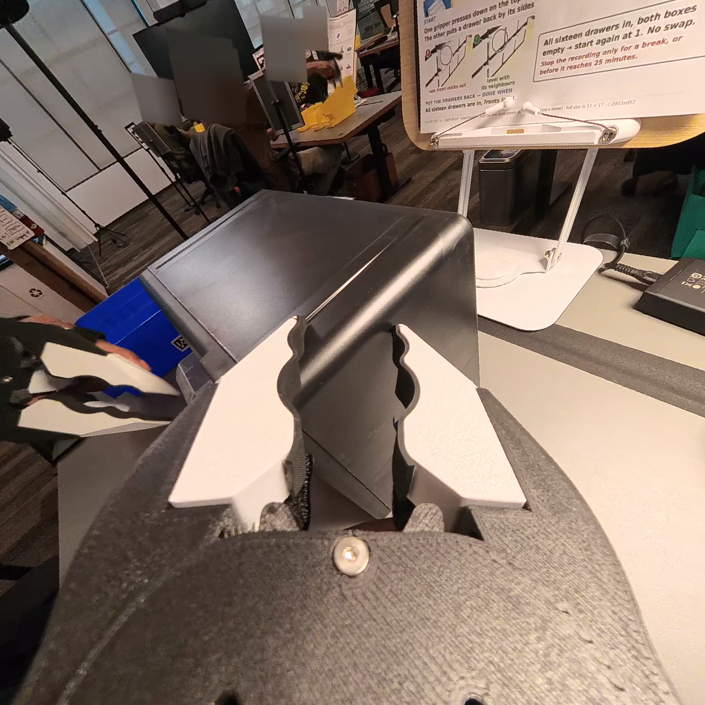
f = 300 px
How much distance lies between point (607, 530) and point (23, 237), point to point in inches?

118.4

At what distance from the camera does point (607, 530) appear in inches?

8.9

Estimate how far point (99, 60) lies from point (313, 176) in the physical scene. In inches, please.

232.8

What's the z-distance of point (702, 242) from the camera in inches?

45.5

